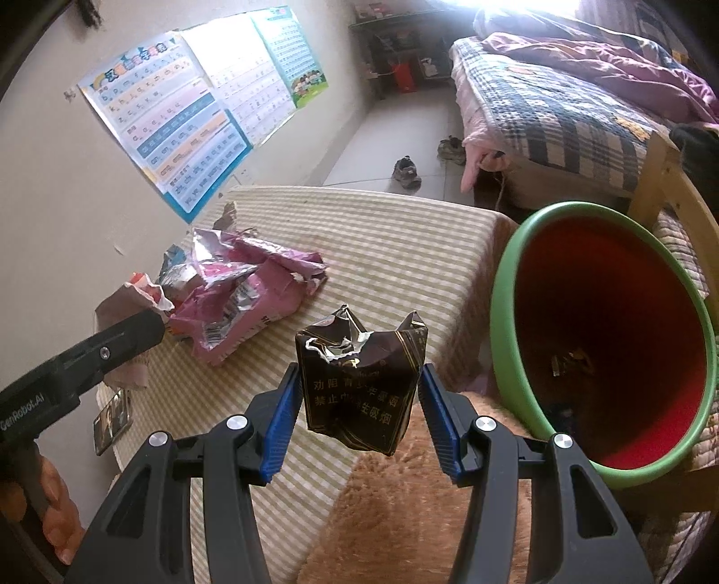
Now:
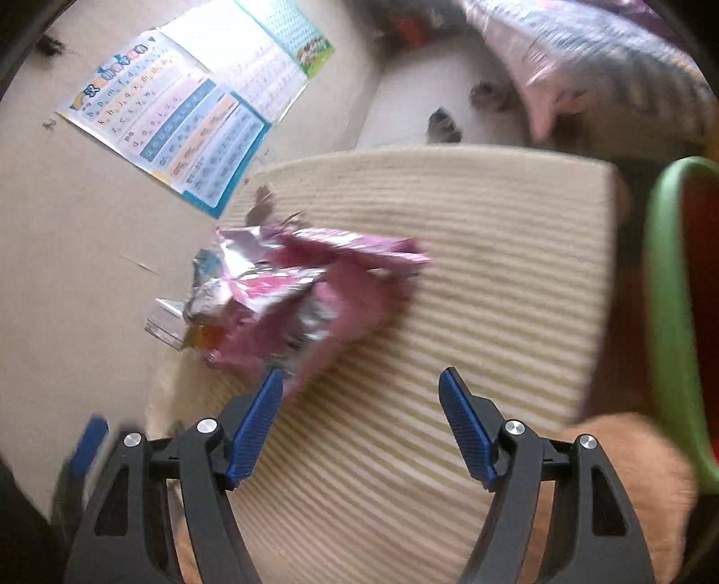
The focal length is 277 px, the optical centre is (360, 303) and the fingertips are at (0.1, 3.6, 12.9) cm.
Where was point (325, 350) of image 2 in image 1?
[248, 321]
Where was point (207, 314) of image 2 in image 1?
[173, 286]
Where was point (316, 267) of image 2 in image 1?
[253, 264]
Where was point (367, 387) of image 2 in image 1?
[275, 356]
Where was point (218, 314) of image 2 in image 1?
[180, 287]
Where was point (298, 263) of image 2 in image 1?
[242, 260]
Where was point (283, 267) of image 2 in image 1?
[231, 260]
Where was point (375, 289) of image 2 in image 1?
[290, 285]
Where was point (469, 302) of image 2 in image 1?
[354, 302]
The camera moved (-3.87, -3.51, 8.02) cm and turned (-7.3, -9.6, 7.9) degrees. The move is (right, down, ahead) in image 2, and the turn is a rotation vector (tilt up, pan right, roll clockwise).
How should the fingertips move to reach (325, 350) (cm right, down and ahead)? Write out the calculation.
In image 1: (248, 321)
Lens distortion: small
Without the rotation = (248, 321) rotated by (7.3, 9.6, -7.9) degrees = (300, 297)
Shift in y = 297 - 350 = -53 px
Pixels from centre = 297 - 303 = -6 px
Depth = (focal length * move down - pixels from centre * move ahead) / shift = (277 * (-3.51) - (-6) * 8.02) / (-53) = (-972.27 - (-48.12)) / (-53) = -924.15 / (-53) = 17.4 cm
Right of the camera = (x - centre x) * depth / focal length = (325 - 360) * 17.4 / 277 = -2.2 cm
Down from the camera = (y - centre y) * depth / focal length = (350 - 303) * 17.4 / 277 = 3.0 cm
From the fingertips = (right, down, depth) - fingertips = (-2.2, 3.0, 17.4) - (0.1, 3.6, 12.9) = (-2.3, -0.6, 4.5) cm
Between the fingers? no
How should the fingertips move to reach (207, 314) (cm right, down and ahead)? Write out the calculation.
In image 1: (173, 286)
Lens distortion: significant, but it mostly cancels in the depth
Without the rotation = (173, 286) rotated by (7.3, 9.6, -7.9) degrees = (230, 274)
Shift in y = 274 - 314 = -40 px
Pixels from centre = 274 - 303 = -29 px
Depth = (focal length * move down - pixels from centre * move ahead) / shift = (277 * (-3.51) - (-29) * 8.02) / (-40) = (-972.27 - (-232.58)) / (-40) = -739.69 / (-40) = 18.5 cm
Right of the camera ≈ -11.5 cm
Down from the camera ≈ 0.8 cm
From the fingertips = (right, down, depth) - fingertips = (-11.5, 0.8, 18.5) - (0.1, 3.6, 12.9) = (-11.6, -2.8, 5.6) cm
Between the fingers? no
